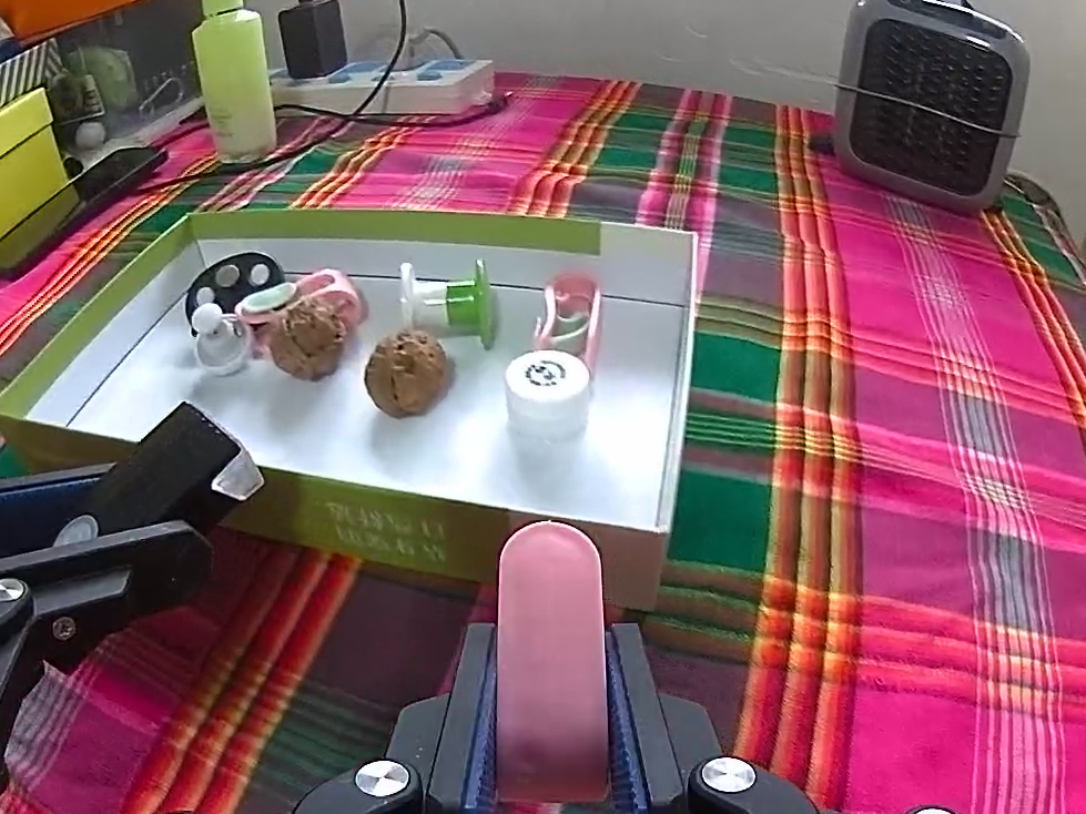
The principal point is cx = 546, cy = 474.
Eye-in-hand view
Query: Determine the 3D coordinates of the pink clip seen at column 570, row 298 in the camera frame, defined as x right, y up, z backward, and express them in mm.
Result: (10, 65, -248)
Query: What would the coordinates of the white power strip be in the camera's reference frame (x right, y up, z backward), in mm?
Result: (-74, 281, -436)
